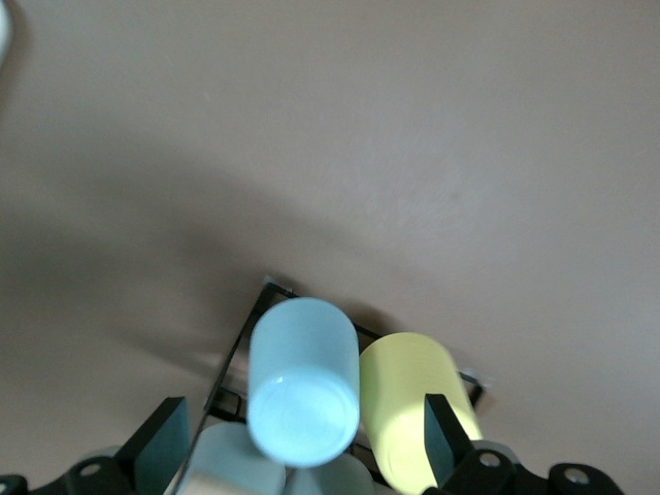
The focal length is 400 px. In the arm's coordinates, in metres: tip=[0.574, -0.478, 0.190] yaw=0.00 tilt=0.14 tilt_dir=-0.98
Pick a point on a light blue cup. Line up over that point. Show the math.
Light blue cup: at (304, 378)
Where the gripper would land: (306, 329)
Error right in the image ≈ -0.002 m
Error up in the image ≈ -0.015 m
Image right, in the arm's axes = (cos(yaw), sin(yaw)) = (cos(0.00), sin(0.00)) = (1.000, 0.000)
Image up, in the arm's axes = (-sin(yaw), cos(yaw)) = (0.000, 1.000)
Move = error right × image right + error up × image up = -0.002 × (1.000, 0.000) + (-0.015) × (0.000, 1.000) = (-0.002, -0.015) m
Target = tip + move = (0.574, -0.478) + (-0.002, -0.015) = (0.572, -0.493) m
Distance to move = √((-0.002)² + (-0.015)²) = 0.015 m
Lined up to begin with (within 0.02 m)? 0.015 < 0.02, so yes
